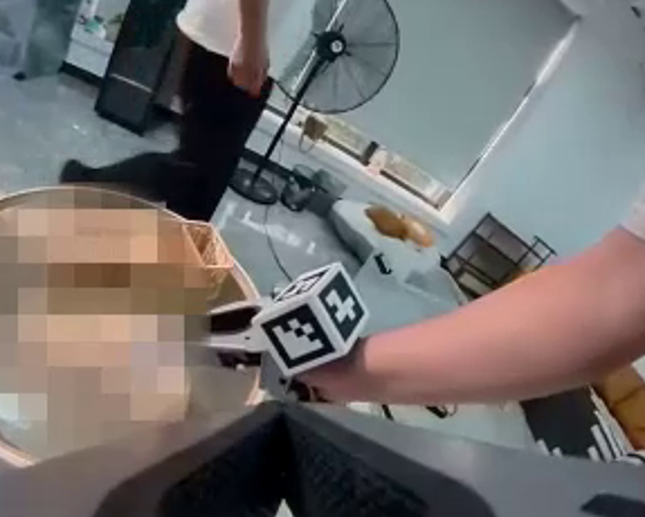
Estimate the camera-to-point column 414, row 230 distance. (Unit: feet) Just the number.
8.3
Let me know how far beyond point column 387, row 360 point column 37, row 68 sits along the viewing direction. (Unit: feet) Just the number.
5.0
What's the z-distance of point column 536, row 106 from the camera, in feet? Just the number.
9.2
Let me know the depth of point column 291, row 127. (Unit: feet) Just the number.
9.1
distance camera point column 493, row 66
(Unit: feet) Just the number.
8.8
